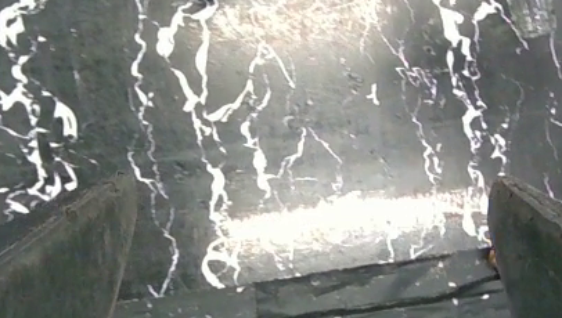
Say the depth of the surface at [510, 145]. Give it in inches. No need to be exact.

19 in

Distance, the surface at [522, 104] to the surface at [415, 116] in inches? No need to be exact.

4 in

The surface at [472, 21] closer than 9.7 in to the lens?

No

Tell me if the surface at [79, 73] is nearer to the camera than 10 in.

No

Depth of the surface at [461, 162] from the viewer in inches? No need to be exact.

19 in

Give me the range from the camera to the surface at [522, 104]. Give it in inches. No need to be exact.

19 in

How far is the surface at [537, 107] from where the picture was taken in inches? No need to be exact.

19 in

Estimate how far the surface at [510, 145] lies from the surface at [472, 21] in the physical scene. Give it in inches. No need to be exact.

4 in

